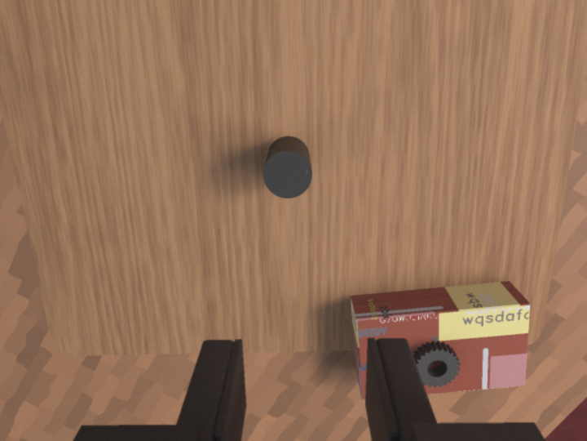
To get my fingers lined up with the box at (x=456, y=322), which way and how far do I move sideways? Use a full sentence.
Relative to the jaws, the side-to-side position of the box is 3.8 inches to the right.
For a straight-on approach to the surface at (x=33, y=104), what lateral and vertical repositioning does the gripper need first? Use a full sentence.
The sideways and vertical offset from the gripper's axis to the surface at (x=33, y=104) is 6.4 inches to the left and 1.0 inches up.
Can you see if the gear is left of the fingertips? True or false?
false
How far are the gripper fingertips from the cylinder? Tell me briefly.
Straight-line range from the fingertips to the cylinder: 7.0 inches.
